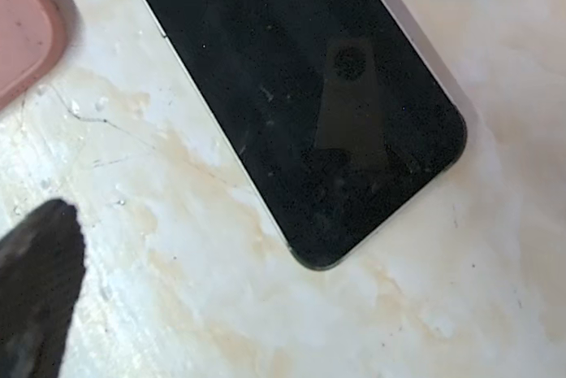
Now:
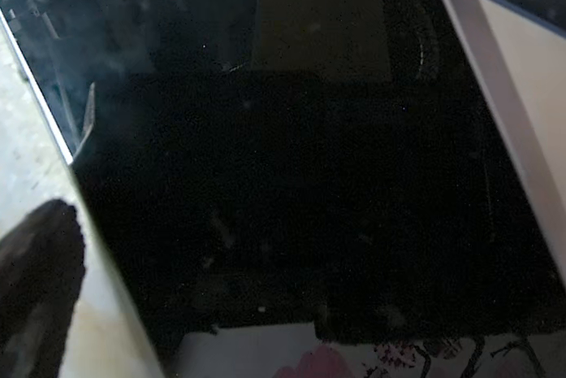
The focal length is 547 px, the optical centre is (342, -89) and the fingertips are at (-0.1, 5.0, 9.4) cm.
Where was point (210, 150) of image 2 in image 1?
[255, 53]
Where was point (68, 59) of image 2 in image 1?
[182, 24]
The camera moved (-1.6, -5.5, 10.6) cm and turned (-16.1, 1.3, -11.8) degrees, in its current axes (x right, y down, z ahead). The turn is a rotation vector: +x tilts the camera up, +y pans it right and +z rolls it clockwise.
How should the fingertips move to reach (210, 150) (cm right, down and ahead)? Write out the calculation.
In image 1: (255, 53)
Lens distortion: small
Without the rotation = (255, 53) rotated by (16.1, -1.3, 11.8) degrees = (234, -124)
Parallax in y = -124 - 150 = -274 px
Pixels from centre = -124 - (-89) = -35 px
Depth = (focal length * move down - pixels from centre * move ahead) / parallax = (547 * (-5.5) - (-35) * 10.6) / (-274) = (-3008.5 - (-371)) / (-274) = -2637.5 / (-274) = 9.6 cm
Right of the camera ≈ -2.3 cm
Down from the camera ≈ 4.0 cm
From the fingertips = (right, down, depth) - fingertips = (-2.3, 4.0, 9.6) - (-0.1, 5.0, 9.4) = (-2.2, -1.0, 0.2) cm
If I closed now, would that point be between the fingertips? maybe
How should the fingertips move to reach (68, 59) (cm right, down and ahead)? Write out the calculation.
In image 1: (182, 24)
Lens distortion: small
Without the rotation = (182, 24) rotated by (16.1, -1.3, 11.8) degrees = (166, -166)
Parallax in y = -166 - 59 = -225 px
Pixels from centre = -166 - (-89) = -77 px
Depth = (focal length * move down - pixels from centre * move ahead) / parallax = (547 * (-5.5) - (-77) * 10.6) / (-225) = (-3008.5 - (-816.2)) / (-225) = -2192.3 / (-225) = 9.7 cm
Right of the camera = (x - centre x) * depth / focal length = (68 - 342) * 9.7 / 547 = -4.9 cm
Down from the camera = (y - centre y) * depth / focal length = (59 - (-89)) * 9.7 / 547 = 2.6 cm
From the fingertips = (right, down, depth) - fingertips = (-4.9, 2.6, 9.7) - (-0.1, 5.0, 9.4) = (-4.8, -2.4, 0.3) cm
If I closed now, would that point be between the fingertips? no
